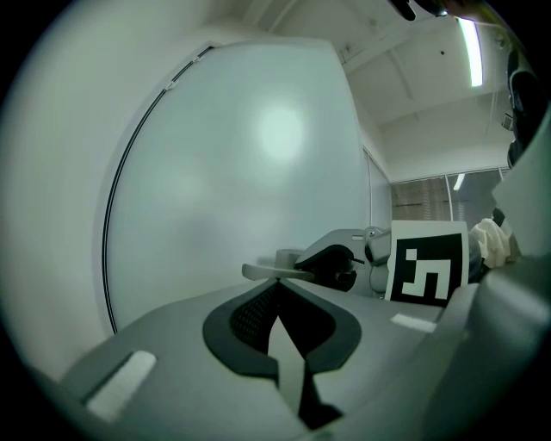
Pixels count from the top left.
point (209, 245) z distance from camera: 52.0 cm
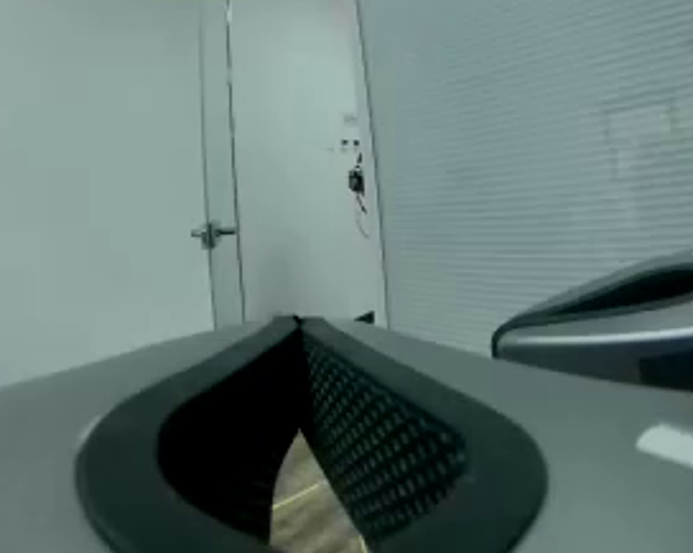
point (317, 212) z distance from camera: 148.3 cm
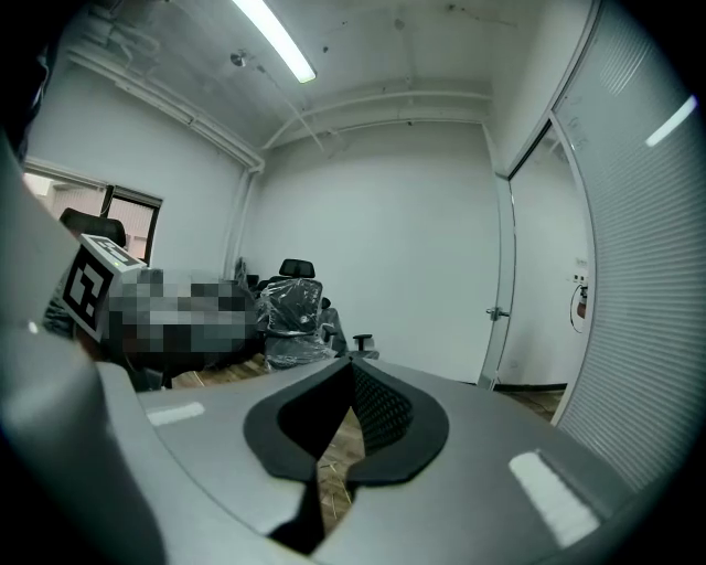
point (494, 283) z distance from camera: 140.8 cm
